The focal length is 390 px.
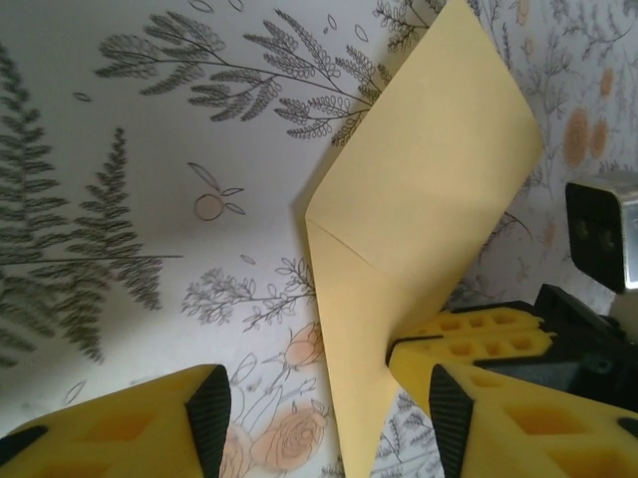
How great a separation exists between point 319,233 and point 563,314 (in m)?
0.129

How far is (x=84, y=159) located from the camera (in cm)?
9.3

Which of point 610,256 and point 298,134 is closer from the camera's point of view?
point 298,134

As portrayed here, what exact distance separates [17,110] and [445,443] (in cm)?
12.0

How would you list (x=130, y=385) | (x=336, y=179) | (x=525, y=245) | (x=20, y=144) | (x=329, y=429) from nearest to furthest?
1. (x=20, y=144)
2. (x=130, y=385)
3. (x=336, y=179)
4. (x=329, y=429)
5. (x=525, y=245)

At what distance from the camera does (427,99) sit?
0.152 meters

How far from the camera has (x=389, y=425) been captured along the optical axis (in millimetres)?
189

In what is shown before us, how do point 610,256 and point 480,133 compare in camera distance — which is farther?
point 480,133

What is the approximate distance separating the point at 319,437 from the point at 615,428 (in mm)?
121

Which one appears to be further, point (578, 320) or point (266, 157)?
point (578, 320)

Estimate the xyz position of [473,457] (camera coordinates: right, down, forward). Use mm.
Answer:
(28, 41, 71)

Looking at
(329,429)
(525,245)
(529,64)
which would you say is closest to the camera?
(329,429)

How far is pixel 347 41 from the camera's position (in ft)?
0.437

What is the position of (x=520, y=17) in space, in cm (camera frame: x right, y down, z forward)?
(10.0, -11.3, 19.4)

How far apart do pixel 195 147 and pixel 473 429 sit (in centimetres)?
9.6

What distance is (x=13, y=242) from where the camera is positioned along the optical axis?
8.8 cm

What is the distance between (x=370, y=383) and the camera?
0.556ft

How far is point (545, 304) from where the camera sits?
0.199 meters

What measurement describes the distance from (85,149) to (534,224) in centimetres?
24.4

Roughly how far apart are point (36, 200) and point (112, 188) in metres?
0.016

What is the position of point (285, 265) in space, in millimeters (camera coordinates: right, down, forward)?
(-13, 9, 134)

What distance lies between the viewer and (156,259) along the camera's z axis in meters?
0.108

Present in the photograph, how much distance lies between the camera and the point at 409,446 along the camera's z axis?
20.3cm
